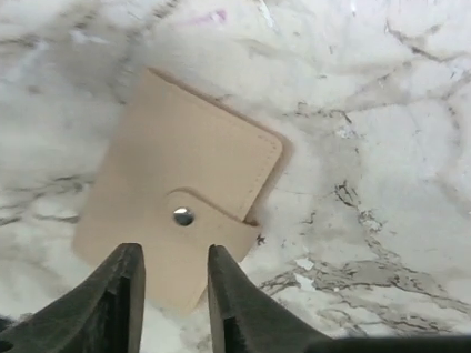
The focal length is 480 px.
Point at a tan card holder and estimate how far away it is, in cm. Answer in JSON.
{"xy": [190, 164], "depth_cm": 23.9}
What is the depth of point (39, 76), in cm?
24.6
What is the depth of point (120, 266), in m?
0.120
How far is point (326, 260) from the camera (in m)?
0.237
